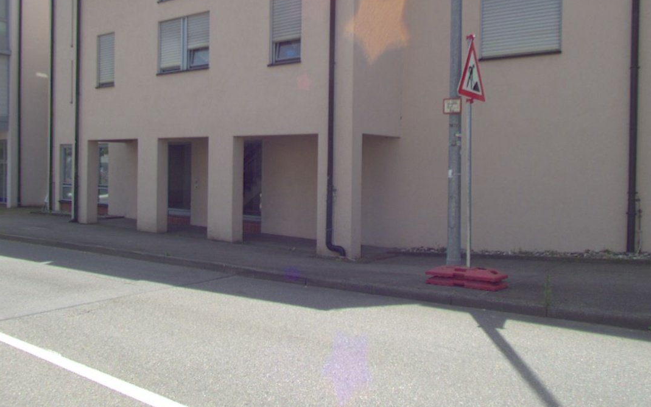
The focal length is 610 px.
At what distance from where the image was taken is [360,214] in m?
11.3

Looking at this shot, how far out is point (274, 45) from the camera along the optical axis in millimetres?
12119

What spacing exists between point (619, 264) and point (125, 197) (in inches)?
542

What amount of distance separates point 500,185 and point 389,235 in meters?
2.54

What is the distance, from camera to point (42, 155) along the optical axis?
23.7 metres

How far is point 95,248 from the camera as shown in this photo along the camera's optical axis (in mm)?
10809

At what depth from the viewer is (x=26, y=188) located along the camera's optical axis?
23.2m

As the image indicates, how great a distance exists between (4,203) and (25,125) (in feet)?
10.0

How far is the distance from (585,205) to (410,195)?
324cm

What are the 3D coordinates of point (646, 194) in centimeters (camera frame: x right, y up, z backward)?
(499, 16, -979)

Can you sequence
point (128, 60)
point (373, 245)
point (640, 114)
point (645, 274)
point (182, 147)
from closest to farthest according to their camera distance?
point (645, 274)
point (640, 114)
point (373, 245)
point (128, 60)
point (182, 147)

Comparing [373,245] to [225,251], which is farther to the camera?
[373,245]

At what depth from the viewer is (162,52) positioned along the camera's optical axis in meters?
14.1

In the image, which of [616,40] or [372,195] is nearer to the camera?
[616,40]

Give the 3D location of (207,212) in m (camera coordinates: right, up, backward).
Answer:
(-3.10, -0.23, -15.86)

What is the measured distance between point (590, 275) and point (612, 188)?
272 centimetres

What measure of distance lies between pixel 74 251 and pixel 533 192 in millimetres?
8039

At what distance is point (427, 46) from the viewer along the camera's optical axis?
38.9 feet

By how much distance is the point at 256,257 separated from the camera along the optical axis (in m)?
9.27

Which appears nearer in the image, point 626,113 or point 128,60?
point 626,113

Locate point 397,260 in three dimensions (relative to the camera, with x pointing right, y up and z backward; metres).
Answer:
(1.14, -0.87, -9.87)

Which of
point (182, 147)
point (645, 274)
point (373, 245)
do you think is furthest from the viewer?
point (182, 147)

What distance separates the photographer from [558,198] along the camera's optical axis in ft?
34.7
